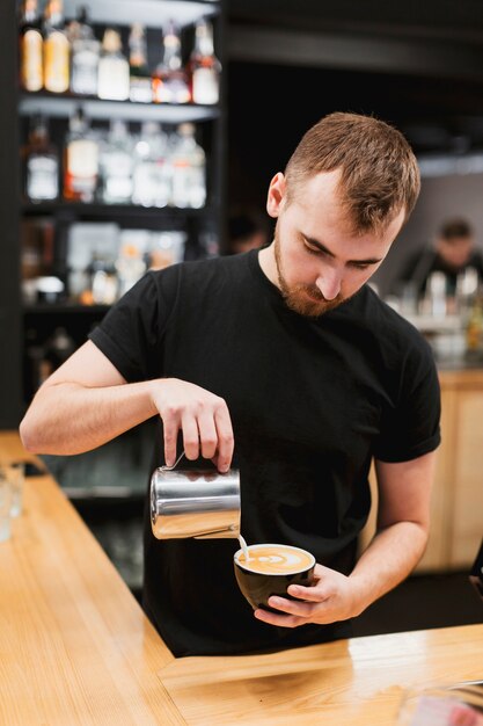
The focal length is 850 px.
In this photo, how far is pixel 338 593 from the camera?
4.17 feet

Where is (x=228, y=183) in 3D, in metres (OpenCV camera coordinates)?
(-0.11, -1.59, 7.54)

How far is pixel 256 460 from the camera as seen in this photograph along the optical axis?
150 centimetres

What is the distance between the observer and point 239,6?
13.2ft

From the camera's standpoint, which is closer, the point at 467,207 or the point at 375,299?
the point at 375,299

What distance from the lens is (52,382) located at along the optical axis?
1.46 m

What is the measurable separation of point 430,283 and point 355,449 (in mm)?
4506

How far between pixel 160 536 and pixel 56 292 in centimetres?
239

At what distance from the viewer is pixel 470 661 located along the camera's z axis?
4.59 feet

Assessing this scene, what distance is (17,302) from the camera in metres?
3.30

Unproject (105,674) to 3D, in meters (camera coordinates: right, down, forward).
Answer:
(-0.21, 0.48, 1.32)

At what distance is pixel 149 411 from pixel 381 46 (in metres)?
3.58

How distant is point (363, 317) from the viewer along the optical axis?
1.54 m

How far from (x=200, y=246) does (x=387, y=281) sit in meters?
5.78

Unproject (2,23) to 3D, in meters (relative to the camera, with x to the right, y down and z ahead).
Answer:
(-0.88, -1.25, 3.13)

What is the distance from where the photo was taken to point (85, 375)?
1477 mm

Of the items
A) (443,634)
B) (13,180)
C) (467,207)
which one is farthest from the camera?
(467,207)

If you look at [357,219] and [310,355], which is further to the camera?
[310,355]

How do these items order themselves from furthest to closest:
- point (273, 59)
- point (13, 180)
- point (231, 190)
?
point (231, 190)
point (273, 59)
point (13, 180)

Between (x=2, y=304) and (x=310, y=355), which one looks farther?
(x=2, y=304)

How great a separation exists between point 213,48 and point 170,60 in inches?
7.2

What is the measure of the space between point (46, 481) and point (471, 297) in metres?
3.42

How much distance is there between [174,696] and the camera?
1.25m
